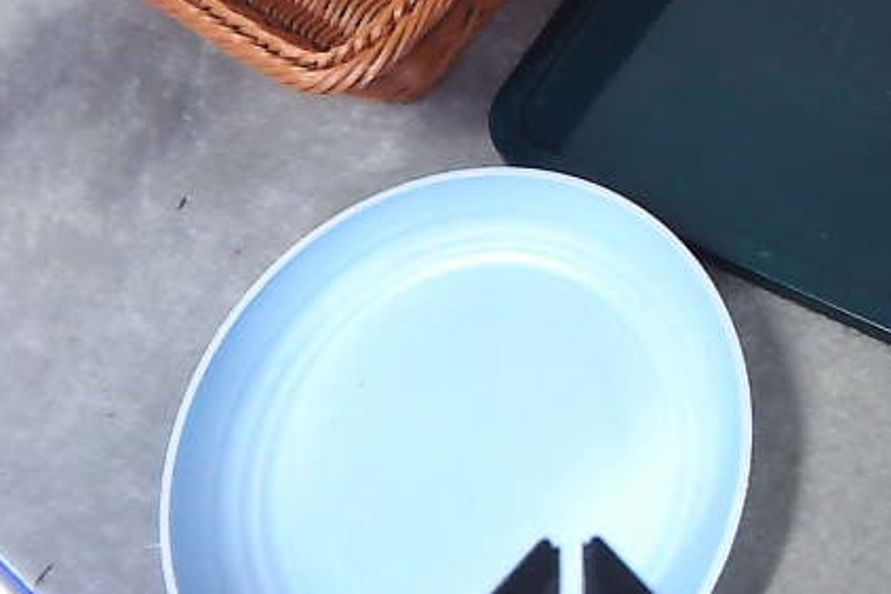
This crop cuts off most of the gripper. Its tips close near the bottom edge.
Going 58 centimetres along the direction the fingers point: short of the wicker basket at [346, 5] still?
Nope.
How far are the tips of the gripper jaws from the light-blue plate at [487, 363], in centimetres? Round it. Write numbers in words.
Twenty-one centimetres.
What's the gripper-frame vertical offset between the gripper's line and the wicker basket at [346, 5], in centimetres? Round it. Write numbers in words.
Up six centimetres.
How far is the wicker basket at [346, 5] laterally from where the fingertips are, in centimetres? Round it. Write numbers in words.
Left nine centimetres.
